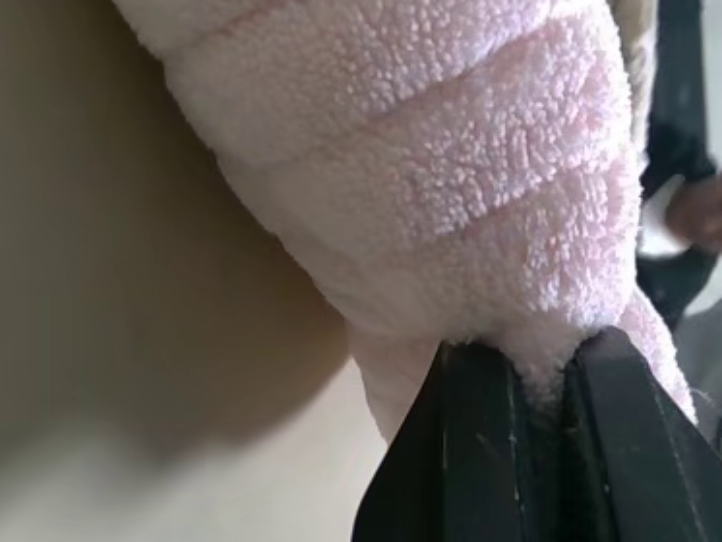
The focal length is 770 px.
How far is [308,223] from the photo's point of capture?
0.266 ft

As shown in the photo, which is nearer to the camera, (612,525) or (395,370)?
(612,525)

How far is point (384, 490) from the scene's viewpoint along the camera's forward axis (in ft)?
0.227

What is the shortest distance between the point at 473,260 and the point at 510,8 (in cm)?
2.4

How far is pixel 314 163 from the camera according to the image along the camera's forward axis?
0.076 meters

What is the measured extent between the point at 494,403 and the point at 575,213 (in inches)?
0.84

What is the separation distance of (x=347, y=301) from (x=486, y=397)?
0.95 inches

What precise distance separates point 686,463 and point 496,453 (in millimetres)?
17

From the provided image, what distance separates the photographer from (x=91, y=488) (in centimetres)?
9.4

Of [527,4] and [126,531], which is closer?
[527,4]

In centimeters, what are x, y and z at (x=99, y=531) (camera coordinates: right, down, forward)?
(-3.1, 3.1, 9.5)

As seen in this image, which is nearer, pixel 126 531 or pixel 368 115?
pixel 368 115

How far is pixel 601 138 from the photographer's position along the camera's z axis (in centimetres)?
7.6

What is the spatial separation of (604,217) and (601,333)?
12 mm

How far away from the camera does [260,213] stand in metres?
0.088

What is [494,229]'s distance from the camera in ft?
0.245

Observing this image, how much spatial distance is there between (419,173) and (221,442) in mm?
59

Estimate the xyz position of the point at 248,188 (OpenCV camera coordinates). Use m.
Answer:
(-0.012, -0.009, 0.086)

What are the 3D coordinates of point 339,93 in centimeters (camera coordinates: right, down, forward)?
(-0.2, -1.6, 7.0)

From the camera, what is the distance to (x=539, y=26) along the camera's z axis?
0.233 feet

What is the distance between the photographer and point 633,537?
0.196ft
